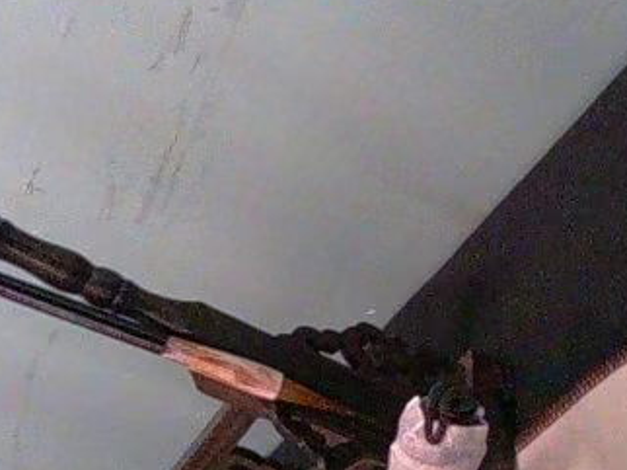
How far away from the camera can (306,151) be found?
1.314ft

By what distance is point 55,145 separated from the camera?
1.368 ft

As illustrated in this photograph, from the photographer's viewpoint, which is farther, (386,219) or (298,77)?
(386,219)

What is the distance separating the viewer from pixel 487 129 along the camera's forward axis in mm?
380

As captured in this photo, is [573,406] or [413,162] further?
[413,162]

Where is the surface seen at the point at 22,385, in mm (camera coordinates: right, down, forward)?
(-209, 108, 560)

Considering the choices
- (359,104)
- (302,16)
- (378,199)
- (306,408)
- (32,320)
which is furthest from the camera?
(32,320)

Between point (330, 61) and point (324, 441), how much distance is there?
0.19 m

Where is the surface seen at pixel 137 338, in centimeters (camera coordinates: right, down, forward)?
(-5.4, 3.2, 23.8)

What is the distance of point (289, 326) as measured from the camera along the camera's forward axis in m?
0.49

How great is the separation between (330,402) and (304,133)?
0.587 feet

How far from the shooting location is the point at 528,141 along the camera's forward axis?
0.38 metres

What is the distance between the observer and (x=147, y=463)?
0.61 metres

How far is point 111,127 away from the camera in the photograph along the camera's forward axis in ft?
1.33

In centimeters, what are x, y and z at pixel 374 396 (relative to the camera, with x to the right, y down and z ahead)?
(2.1, 5.6, 26.2)

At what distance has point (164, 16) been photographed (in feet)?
1.19

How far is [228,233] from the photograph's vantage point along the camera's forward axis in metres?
0.44

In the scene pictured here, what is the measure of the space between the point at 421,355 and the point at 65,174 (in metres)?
0.23

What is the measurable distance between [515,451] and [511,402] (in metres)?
0.02

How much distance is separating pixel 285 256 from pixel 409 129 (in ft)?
0.37

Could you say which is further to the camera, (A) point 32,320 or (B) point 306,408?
(A) point 32,320

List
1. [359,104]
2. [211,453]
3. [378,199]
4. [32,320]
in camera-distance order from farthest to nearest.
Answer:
[32,320], [378,199], [359,104], [211,453]

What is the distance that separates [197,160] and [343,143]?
0.08 meters
